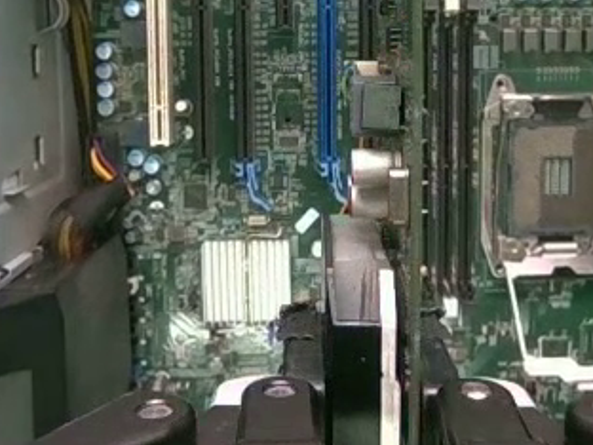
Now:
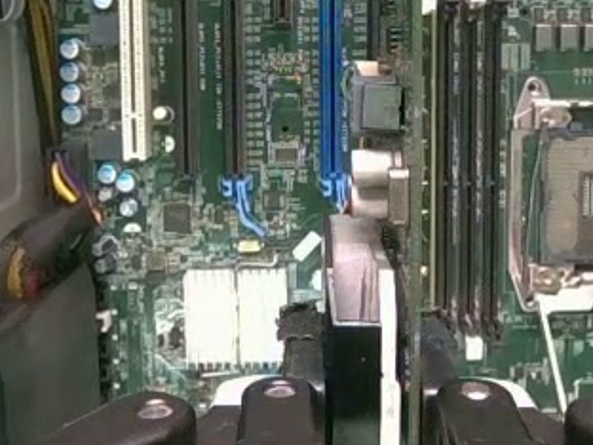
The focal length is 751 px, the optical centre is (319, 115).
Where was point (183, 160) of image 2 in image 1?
[201, 146]
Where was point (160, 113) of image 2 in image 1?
[181, 105]
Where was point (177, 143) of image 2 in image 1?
[196, 132]
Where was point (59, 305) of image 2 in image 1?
[101, 265]
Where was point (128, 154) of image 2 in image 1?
[154, 141]
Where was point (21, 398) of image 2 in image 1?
[75, 335]
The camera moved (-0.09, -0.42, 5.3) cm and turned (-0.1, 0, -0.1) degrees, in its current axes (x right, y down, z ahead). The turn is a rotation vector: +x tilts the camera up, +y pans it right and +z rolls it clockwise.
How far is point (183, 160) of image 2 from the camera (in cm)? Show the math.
In image 1: (201, 146)
Lens distortion: small
With the camera's turn undone = (201, 146) rotated by (0.1, 0, 0.1) degrees = (201, 144)
Parallax in x = 201 - 183 = 18 px
Pixels from centre = 201 - 319 = -118 px
Depth = (focal length · move right - pixels from centre · move ahead) / parallax = (751 · (-0.09) - (-118) · 5.3) / 18 = (-67.59 - (-625.4)) / 18 = 557.81 / 18 = 31.0 cm
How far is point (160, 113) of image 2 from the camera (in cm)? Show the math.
In image 1: (181, 105)
Lens distortion: small
With the camera's turn undone = (181, 105) rotated by (0.1, 0, 0.1) degrees = (181, 103)
Parallax in x = 181 - 160 = 21 px
Pixels from centre = 181 - 319 = -138 px
Depth = (focal length · move right - pixels from centre · move ahead) / parallax = (751 · (-0.09) - (-138) · 5.3) / 21 = (-67.59 - (-731.4)) / 21 = 663.81 / 21 = 31.6 cm
